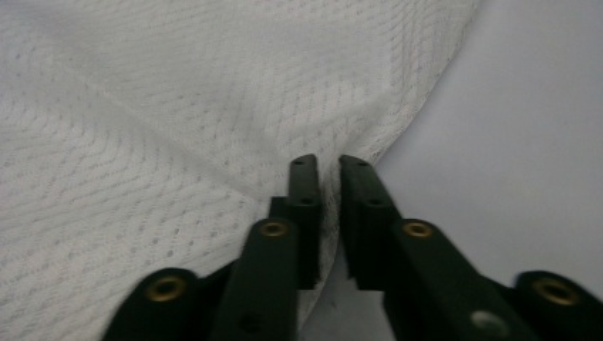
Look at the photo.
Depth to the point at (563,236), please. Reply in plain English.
Roughly 11.5 cm.
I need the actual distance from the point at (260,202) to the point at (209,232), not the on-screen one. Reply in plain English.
It's about 1.8 cm.
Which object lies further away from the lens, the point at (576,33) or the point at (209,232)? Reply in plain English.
It would be the point at (576,33).
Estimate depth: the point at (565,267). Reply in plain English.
The point at (565,267) sits about 11.0 cm away.
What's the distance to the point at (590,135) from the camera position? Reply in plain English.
The depth is 13.6 cm.
